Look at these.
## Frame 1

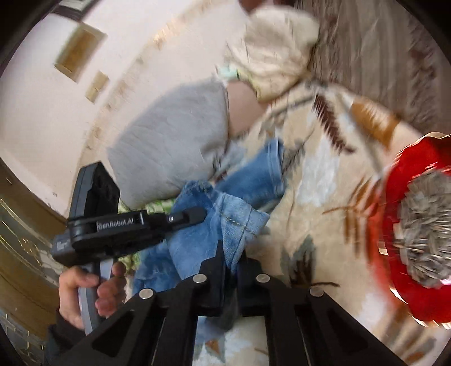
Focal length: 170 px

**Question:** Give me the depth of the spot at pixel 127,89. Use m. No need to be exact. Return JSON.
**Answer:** {"value_m": 0.64}

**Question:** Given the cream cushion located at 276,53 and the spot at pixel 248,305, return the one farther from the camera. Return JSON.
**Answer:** {"value": "cream cushion located at 276,53"}

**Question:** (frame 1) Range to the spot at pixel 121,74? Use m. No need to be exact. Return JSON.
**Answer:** {"value_m": 0.58}

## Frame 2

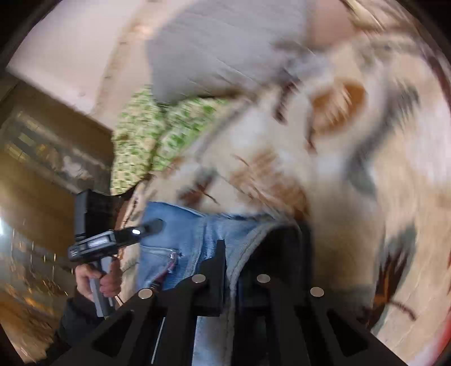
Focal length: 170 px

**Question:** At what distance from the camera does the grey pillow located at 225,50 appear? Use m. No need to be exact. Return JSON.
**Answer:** {"value_m": 0.27}

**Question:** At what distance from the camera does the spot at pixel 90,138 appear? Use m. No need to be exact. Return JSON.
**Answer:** {"value_m": 0.92}

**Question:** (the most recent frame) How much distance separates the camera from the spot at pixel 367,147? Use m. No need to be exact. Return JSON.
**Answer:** {"value_m": 0.12}

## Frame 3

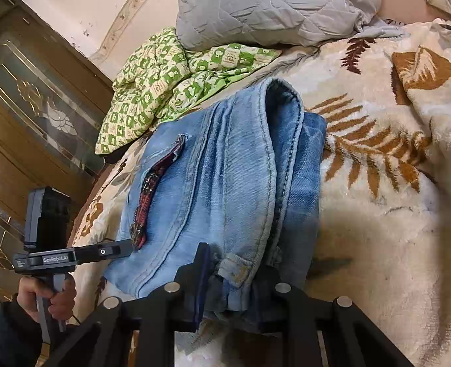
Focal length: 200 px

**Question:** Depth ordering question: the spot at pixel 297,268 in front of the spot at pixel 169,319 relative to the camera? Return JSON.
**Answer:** {"value": false}

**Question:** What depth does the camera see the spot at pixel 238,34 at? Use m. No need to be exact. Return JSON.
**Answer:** {"value_m": 0.35}

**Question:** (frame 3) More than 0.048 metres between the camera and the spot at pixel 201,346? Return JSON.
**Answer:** {"value": true}

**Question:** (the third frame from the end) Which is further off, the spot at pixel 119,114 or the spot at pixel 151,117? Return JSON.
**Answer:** {"value": "spot at pixel 119,114"}

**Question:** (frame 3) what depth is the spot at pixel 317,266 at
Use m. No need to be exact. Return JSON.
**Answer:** {"value_m": 0.11}

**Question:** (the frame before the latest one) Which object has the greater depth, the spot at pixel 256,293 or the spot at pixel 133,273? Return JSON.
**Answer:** {"value": "spot at pixel 133,273"}

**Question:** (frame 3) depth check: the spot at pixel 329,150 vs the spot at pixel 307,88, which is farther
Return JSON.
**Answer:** {"value": "spot at pixel 307,88"}

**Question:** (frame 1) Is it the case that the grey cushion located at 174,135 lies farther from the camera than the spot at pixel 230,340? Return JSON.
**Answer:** {"value": true}

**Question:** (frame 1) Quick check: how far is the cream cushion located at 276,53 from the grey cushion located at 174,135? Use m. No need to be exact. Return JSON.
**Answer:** {"value_m": 0.41}

